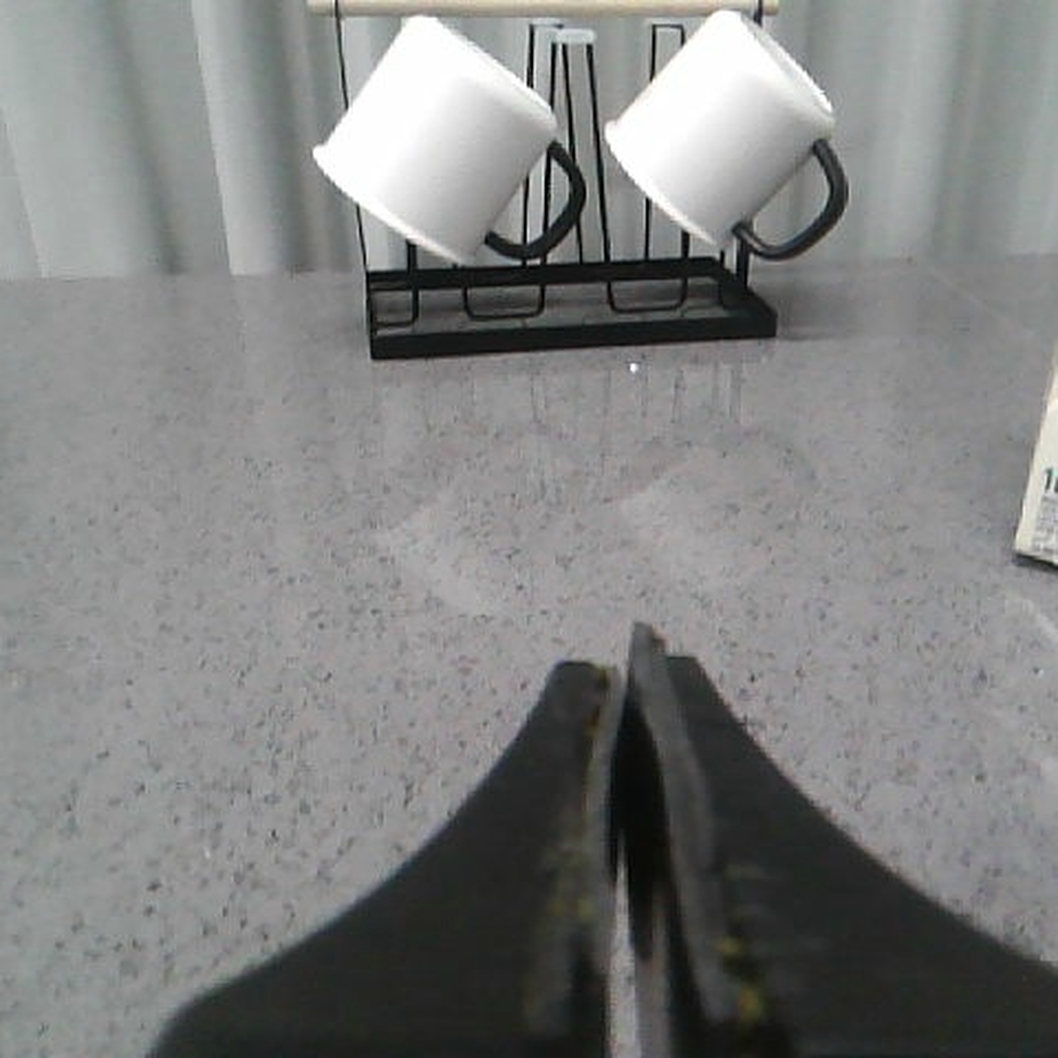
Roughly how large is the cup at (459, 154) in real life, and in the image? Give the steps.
Real span ≈ 12.0 cm
Opposite edges: (364, 87), (567, 231)
Apparent span = √((567 - 364)² + (231 - 87)²) = 249 px
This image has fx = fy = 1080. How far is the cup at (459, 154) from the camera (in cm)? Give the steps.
Distance from the camera = focal length · real span / apparent span = 1080 · 12.0 / 249 = 52.0 cm
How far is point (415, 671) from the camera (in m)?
0.330
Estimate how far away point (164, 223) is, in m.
0.719
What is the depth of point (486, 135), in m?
0.500
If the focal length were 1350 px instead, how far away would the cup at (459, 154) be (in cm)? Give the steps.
Distance from the camera = focal length · real span / apparent span = 1350 · 12.0 / 249 = 65.1 cm
